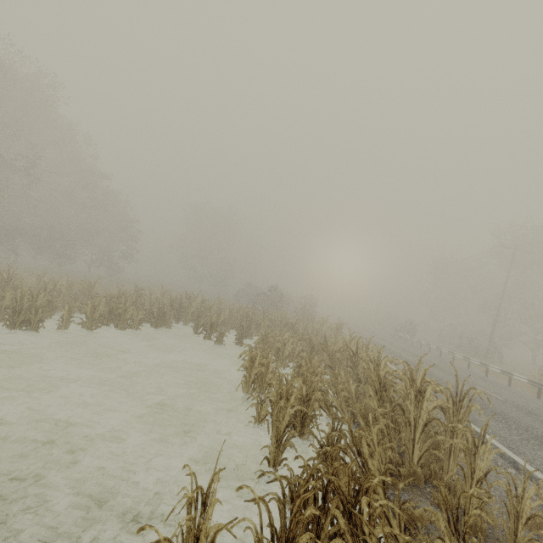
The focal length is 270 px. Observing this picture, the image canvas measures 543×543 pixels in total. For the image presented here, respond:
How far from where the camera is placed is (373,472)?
3852mm

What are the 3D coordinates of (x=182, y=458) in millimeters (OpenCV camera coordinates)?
(-1788, 3774, 5477)

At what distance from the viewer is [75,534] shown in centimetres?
359

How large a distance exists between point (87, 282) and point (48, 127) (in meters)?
20.5

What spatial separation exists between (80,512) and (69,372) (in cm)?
565

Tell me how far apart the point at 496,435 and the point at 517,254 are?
3486 centimetres

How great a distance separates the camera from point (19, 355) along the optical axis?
872cm

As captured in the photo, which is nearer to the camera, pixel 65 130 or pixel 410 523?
pixel 410 523

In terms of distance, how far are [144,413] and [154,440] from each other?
121cm

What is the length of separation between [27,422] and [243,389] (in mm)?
4823

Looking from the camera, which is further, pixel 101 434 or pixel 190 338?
pixel 190 338

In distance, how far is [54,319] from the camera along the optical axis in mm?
12570

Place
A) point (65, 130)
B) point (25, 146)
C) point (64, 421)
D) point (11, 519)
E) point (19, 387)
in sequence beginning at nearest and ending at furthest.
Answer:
point (11, 519)
point (64, 421)
point (19, 387)
point (25, 146)
point (65, 130)

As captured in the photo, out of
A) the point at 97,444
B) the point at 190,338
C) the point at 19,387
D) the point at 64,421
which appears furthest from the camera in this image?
the point at 190,338

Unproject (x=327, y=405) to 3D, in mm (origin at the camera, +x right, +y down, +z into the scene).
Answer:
(1549, 3692, 7453)

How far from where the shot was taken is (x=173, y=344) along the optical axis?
13336 millimetres

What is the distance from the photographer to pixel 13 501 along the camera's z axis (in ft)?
12.7

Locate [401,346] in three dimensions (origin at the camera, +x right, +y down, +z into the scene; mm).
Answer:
(11775, 6789, 24547)

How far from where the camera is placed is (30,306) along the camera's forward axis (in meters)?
10.3

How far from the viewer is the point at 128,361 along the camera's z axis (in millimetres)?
10188

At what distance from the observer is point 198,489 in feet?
9.05
